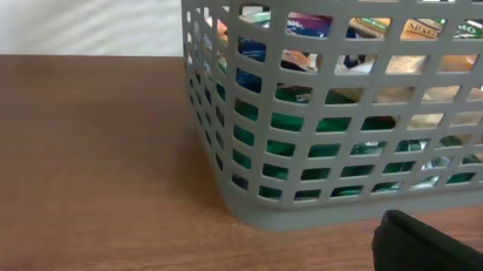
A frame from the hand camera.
how far sideways is the container @ x=378, y=169 from the tool tip -> Right: 14.3cm
Along the gripper's pointing direction, would the container @ x=378, y=169 lie beyond a 7cm advance? True or false? -> True
